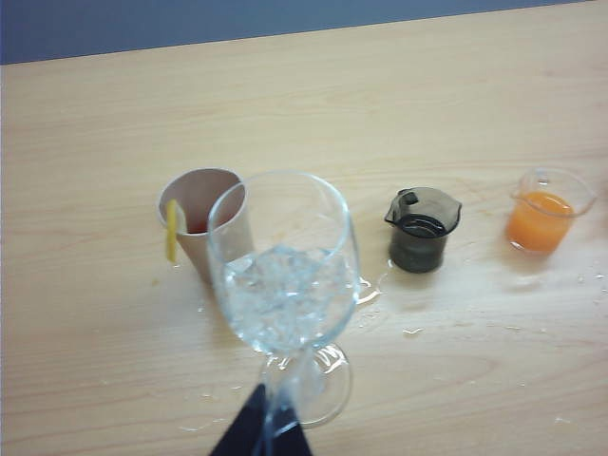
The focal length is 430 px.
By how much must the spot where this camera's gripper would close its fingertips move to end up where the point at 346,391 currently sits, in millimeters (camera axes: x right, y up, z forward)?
(36, -90, 244)

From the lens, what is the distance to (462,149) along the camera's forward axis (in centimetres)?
51.0

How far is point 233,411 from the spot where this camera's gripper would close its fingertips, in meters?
0.27

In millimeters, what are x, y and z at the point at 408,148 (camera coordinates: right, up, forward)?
(115, 96, 516)

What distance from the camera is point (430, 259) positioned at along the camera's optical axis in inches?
15.29

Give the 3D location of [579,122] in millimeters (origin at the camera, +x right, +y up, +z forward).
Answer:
(326, 131, 529)

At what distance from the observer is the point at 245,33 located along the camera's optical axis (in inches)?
27.81

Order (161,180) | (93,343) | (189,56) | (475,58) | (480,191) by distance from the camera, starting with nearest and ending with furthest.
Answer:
1. (93,343)
2. (480,191)
3. (161,180)
4. (475,58)
5. (189,56)

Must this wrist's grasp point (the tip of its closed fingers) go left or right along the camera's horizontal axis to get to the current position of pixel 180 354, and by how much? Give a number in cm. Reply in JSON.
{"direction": "left", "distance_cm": 10.2}

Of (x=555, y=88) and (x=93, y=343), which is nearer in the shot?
(x=93, y=343)

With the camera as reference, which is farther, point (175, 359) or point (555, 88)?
point (555, 88)

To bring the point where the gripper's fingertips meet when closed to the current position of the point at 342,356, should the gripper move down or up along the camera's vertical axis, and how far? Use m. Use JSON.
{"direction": "down", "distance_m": 0.068}

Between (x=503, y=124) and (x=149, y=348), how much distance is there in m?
0.47

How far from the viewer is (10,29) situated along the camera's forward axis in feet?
2.17

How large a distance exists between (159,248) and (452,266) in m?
0.29

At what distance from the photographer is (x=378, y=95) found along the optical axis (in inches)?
23.13

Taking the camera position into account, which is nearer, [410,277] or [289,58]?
[410,277]

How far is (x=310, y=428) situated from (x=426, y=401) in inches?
3.58

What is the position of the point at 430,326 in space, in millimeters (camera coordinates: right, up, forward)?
(102, -83, 371)

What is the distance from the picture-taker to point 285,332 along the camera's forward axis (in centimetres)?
21.5

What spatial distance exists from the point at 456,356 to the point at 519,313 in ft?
0.24

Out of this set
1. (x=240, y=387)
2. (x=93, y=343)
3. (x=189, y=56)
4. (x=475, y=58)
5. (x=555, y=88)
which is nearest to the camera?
(x=240, y=387)

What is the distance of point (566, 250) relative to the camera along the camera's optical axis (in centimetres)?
41.3

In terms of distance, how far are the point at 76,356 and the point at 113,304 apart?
53 mm

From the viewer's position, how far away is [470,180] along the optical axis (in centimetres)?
47.8

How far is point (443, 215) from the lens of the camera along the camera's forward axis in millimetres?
386

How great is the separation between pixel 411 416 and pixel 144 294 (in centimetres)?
25.9
